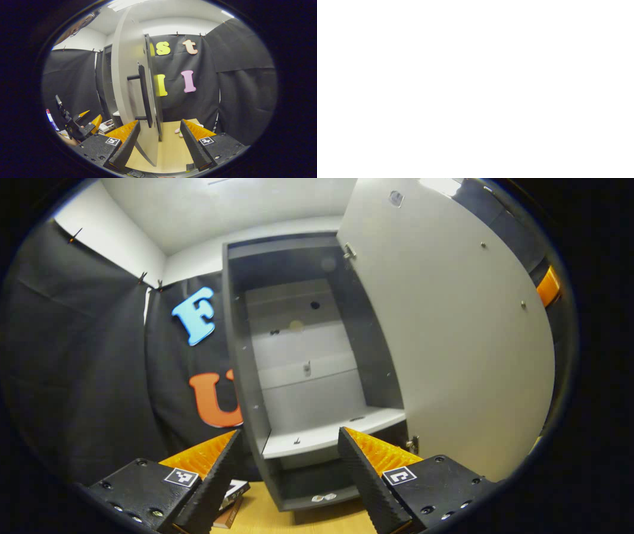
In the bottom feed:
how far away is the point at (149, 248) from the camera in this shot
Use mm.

836

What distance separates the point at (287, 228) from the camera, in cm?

129.6

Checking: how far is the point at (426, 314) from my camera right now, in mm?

283

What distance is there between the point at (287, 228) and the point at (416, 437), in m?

1.807

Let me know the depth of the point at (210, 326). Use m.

0.830

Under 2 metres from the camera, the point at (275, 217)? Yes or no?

yes

